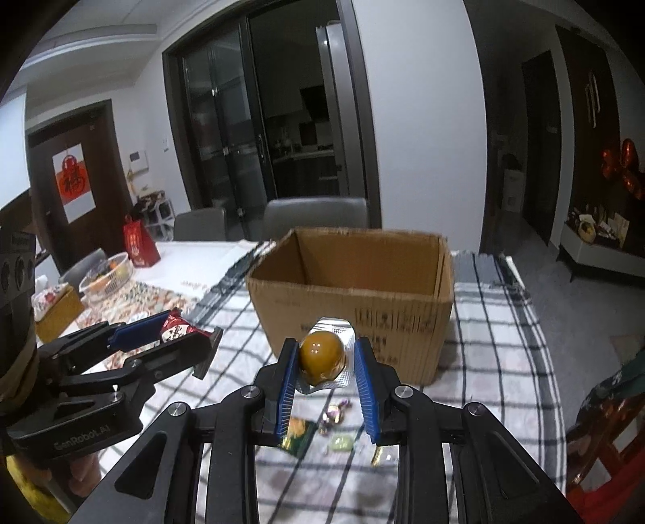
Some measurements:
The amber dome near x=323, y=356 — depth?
11.5cm

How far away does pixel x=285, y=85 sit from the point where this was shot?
279.9cm

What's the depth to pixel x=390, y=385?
8.4cm

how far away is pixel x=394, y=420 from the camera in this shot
6.9cm

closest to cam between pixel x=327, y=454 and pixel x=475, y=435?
Pixel x=475, y=435

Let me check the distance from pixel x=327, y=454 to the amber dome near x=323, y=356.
20.2cm

